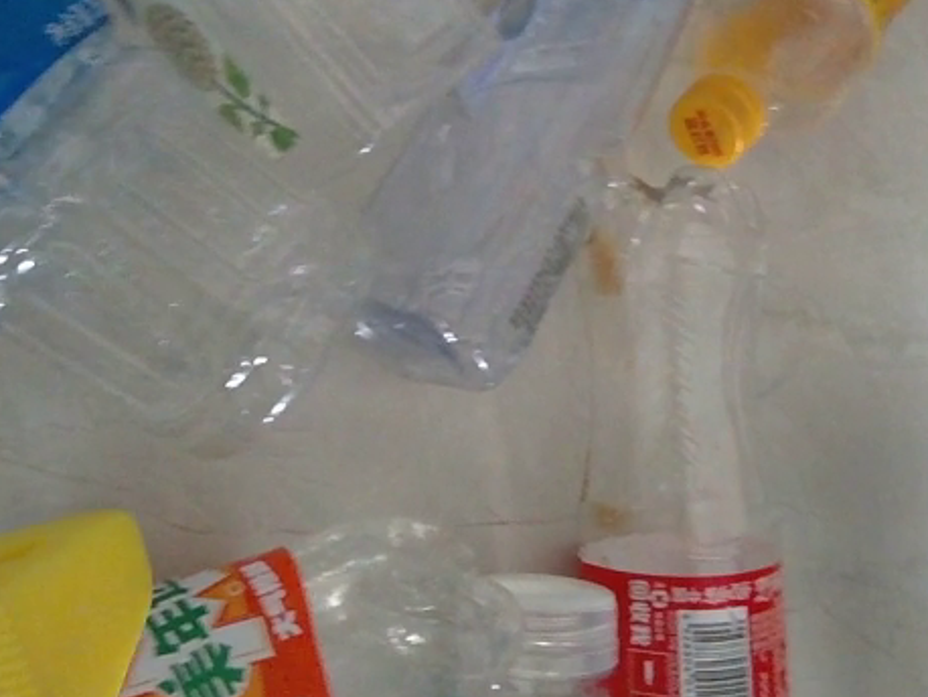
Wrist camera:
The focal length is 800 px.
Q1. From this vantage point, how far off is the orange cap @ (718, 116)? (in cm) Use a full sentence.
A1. The z-distance from the camera to the orange cap @ (718, 116) is 27.4cm.

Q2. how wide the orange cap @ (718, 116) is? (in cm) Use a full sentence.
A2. The orange cap @ (718, 116) is approximately 3.3cm in width.

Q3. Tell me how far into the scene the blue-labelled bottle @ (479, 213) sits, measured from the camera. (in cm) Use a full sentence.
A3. The distance between the lens and the blue-labelled bottle @ (479, 213) is 19.7cm.

